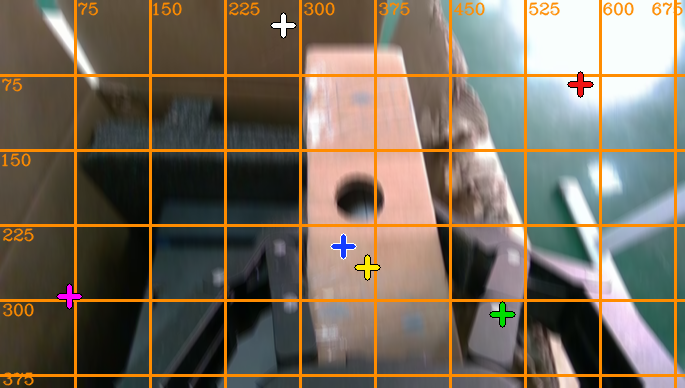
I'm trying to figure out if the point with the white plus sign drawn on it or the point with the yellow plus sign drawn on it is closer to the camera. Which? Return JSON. {"answer": "point with the yellow plus sign drawn on it"}
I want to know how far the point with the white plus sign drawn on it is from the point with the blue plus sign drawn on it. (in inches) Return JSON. {"answer_in": 10.2}
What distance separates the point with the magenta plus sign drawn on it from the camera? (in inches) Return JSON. {"answer_in": 12.1}
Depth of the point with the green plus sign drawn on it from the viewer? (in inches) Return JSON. {"answer_in": 3.3}
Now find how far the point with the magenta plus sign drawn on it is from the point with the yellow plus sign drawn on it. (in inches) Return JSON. {"answer_in": 12.4}
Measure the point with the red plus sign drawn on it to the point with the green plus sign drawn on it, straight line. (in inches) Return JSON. {"answer_in": 79.5}
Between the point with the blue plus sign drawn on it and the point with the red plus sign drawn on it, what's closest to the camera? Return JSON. {"answer": "point with the blue plus sign drawn on it"}
